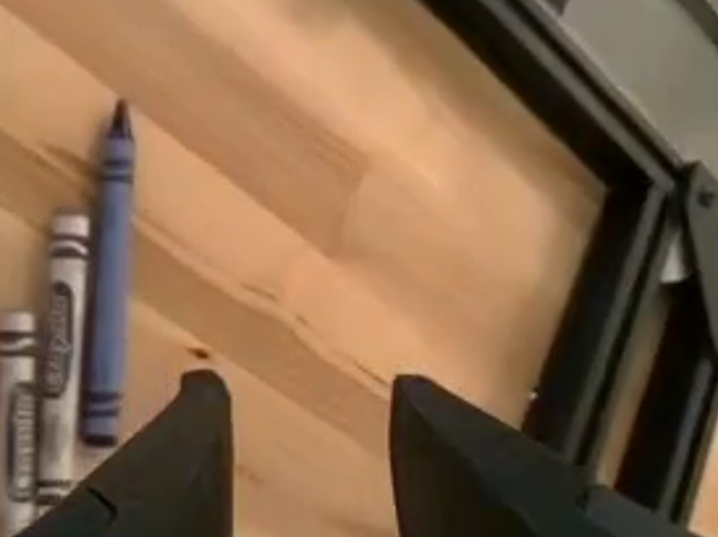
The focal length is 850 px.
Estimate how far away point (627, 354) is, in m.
0.299
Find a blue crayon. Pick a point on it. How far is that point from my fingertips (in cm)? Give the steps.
Where the fingertips would meet: pixel (326, 409), depth ≈ 10.9 cm
Blue crayon: pixel (113, 229), depth ≈ 22.2 cm
Ahead = object depth − fingertip depth = 22.2 − 10.9 = 11.3 cm
Right of the fingertips ≈ -4.4 cm
Down from the fingertips ≈ -2.8 cm
Total distance = √(ahead² + right² + down²) = √(11.3² + (-4.4)² + (-2.8)²) = 12.4 cm
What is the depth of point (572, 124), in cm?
31.2
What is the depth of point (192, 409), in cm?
9.2
